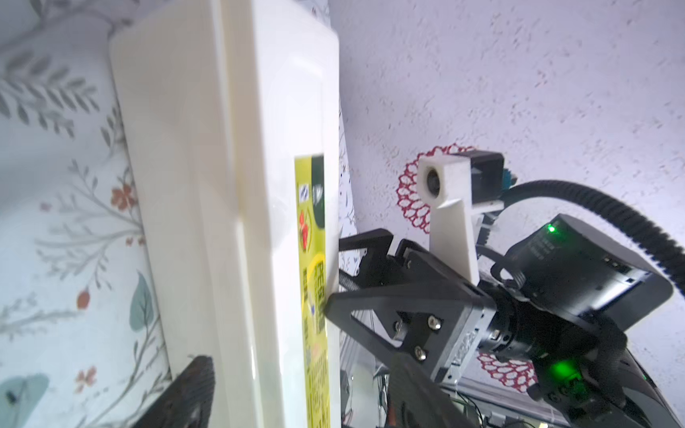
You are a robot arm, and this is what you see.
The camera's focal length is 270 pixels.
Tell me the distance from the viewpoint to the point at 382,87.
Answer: Approximately 444 millimeters
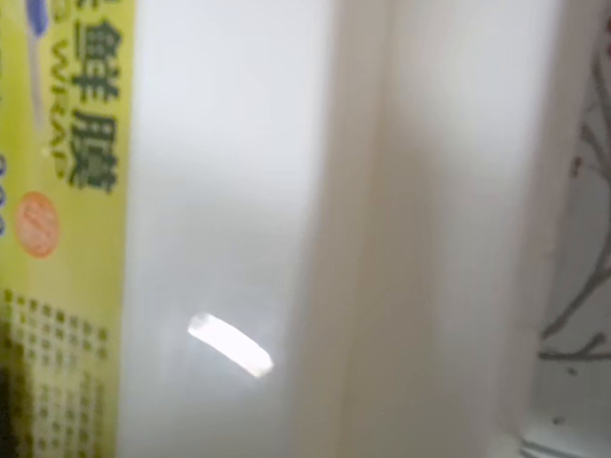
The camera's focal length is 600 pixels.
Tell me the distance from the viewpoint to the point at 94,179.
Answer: Approximately 67 millimeters
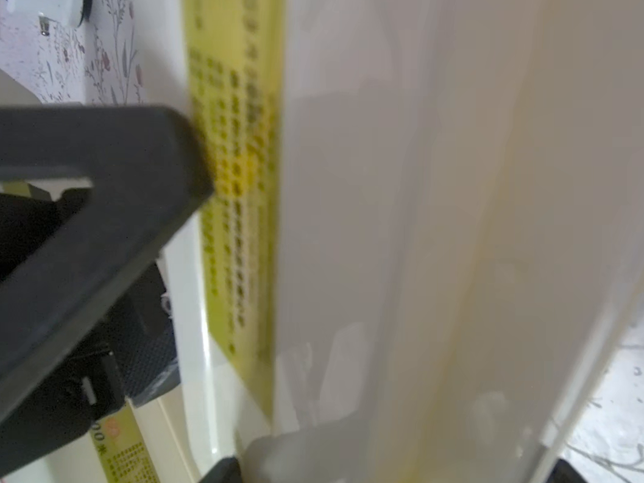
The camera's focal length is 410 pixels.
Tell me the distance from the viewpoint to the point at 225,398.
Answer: Approximately 93 millimeters
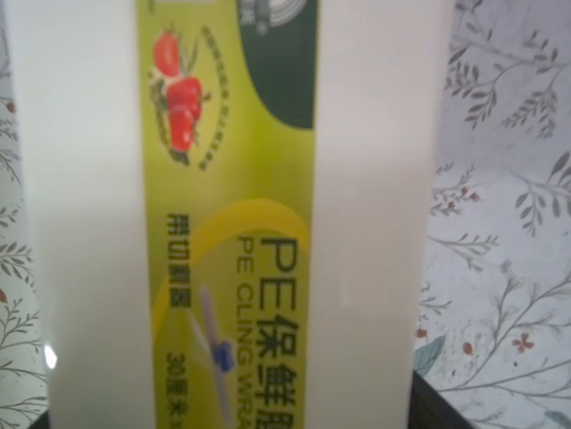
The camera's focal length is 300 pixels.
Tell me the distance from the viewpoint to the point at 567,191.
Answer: Approximately 194 millimeters
